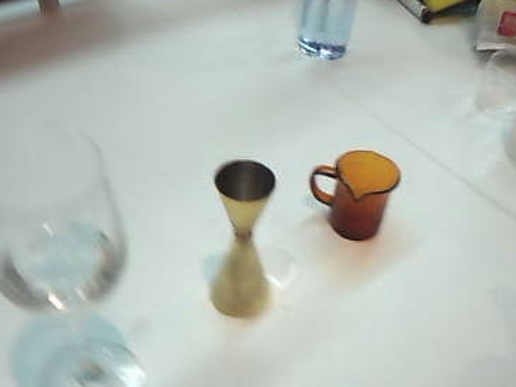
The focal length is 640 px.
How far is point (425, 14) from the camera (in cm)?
86.0
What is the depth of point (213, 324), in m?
0.51
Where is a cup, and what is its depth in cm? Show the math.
Pixel: (366, 176)
Endpoints: (333, 227), (366, 151)
Apparent size = √((366 - 333)² + (227 - 151)²) = 83 px
Physical size ≈ 7.4 cm
Depth = focal length · physical size / apparent size = 640 · 7.4 / 83 = 57.1 cm
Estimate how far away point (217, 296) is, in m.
0.51
